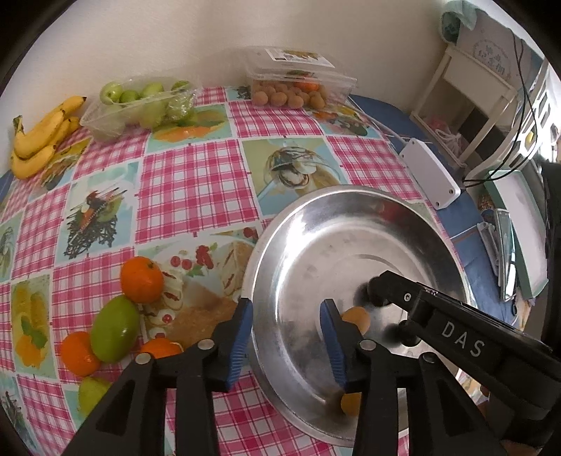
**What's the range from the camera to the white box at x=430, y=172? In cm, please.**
25.6 centimetres

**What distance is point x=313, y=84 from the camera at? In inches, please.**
9.9 inches

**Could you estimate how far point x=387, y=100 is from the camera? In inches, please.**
16.6 inches

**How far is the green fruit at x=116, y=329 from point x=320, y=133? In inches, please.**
12.7 inches

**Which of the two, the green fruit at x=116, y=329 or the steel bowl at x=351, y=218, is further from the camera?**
the steel bowl

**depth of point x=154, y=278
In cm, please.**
13.4 centimetres

